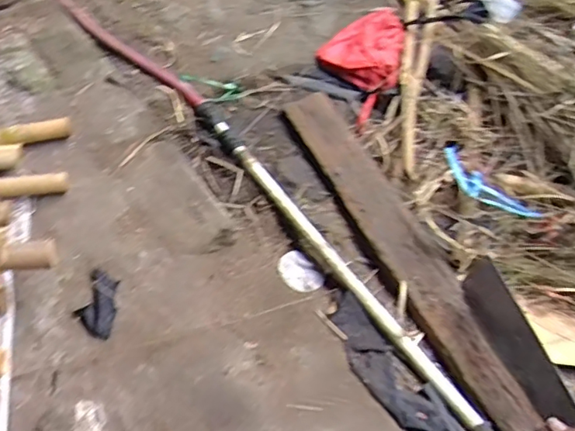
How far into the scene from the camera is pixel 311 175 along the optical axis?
0.892 meters

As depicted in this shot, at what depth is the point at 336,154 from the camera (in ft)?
2.984

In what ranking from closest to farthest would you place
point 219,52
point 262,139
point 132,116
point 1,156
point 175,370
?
point 175,370 → point 1,156 → point 132,116 → point 262,139 → point 219,52

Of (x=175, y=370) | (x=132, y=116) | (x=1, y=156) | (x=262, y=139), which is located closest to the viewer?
(x=175, y=370)

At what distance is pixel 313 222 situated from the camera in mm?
824

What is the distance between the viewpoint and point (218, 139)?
2.889 feet

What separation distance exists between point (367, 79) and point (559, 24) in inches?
20.47

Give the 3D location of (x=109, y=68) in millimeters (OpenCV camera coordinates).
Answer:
(-312, -258, 876)

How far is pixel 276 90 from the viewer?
992 mm

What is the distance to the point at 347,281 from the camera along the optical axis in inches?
30.81

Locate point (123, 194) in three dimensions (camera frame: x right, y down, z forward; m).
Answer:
(-0.244, -0.031, 0.763)

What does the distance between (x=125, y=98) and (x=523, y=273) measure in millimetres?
676

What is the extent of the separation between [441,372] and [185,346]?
331mm

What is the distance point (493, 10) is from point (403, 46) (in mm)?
277

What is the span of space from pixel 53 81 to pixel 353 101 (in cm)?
54.0

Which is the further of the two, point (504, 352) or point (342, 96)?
point (342, 96)

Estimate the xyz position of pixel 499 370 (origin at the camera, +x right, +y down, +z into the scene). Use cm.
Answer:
(26.5, 19.3, 73.8)

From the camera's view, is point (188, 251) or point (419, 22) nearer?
point (188, 251)

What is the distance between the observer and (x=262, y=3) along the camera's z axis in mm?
1119

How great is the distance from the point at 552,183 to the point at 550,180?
1.7 cm

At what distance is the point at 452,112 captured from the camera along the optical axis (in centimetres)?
94.9

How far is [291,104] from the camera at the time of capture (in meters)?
0.948

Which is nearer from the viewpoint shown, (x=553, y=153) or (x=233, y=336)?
(x=233, y=336)
